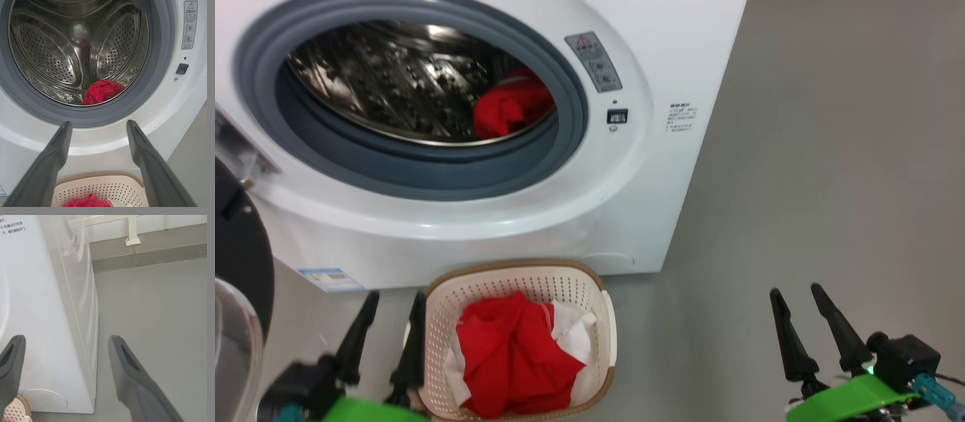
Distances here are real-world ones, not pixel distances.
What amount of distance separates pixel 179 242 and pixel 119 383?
1194 mm

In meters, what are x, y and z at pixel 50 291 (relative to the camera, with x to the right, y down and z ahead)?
(-0.078, -0.039, 0.300)

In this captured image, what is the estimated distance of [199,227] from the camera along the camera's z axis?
1271 mm

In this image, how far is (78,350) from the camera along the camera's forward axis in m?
0.399

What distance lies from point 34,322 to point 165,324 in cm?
57.5

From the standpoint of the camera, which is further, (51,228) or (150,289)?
(150,289)

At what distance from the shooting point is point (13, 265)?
0.887 ft

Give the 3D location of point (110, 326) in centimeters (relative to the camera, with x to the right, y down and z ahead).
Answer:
(2.3, 3.1, 82.5)

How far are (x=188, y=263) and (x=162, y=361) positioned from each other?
26.12 inches

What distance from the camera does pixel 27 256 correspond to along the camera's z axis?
26.4 centimetres

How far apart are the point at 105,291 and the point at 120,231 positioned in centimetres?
48.4

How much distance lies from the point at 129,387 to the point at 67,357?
0.316 metres

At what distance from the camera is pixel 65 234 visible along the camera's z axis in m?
0.356

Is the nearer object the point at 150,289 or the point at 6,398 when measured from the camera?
the point at 6,398

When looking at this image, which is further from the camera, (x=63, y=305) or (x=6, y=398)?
(x=63, y=305)

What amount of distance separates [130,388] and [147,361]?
61.7 cm

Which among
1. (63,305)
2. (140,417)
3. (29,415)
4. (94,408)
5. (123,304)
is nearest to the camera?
(140,417)

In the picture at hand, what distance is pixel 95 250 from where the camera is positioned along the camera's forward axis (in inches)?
49.40

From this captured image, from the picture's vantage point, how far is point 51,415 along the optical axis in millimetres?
550

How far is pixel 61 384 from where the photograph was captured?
44.6 cm

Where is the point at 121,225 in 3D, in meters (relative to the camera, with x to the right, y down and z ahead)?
(0.102, -0.549, 1.286)

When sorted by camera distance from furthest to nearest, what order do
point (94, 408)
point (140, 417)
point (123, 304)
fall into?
point (123, 304), point (94, 408), point (140, 417)

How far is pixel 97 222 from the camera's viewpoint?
122.3cm
